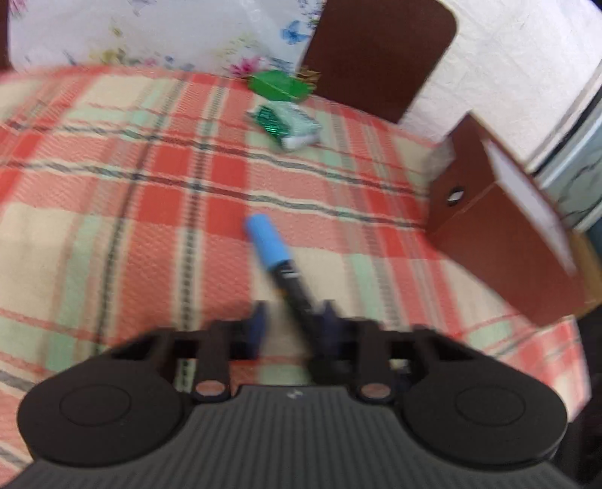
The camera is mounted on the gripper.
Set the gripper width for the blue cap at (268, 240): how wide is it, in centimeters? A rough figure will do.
About 2 centimeters
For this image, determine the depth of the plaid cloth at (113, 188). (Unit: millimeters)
About 164 millimeters
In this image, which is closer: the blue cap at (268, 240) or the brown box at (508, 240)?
The blue cap
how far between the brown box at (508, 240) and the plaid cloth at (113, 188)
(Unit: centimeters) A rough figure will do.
About 34 centimeters
